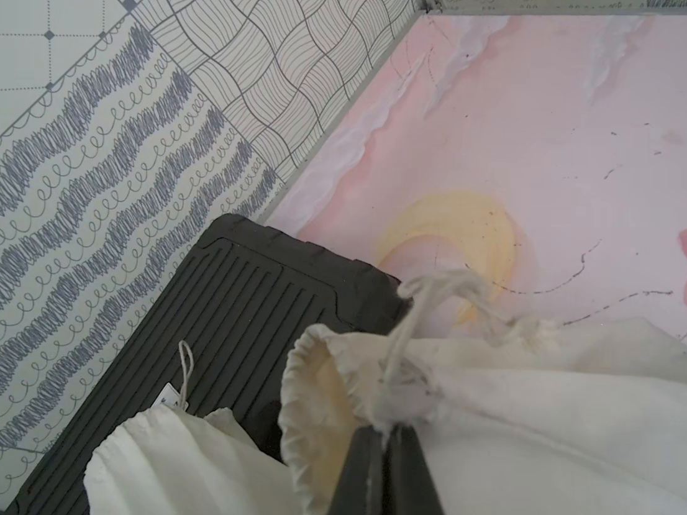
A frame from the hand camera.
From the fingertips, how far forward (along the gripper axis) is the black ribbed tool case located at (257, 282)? About 26.8 centimetres.
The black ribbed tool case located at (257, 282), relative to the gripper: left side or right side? Left.
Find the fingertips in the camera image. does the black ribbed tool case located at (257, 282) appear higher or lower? Higher.
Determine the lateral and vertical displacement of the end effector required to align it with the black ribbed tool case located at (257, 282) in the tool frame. 12.2 centimetres to the left and 15.0 centimetres down.
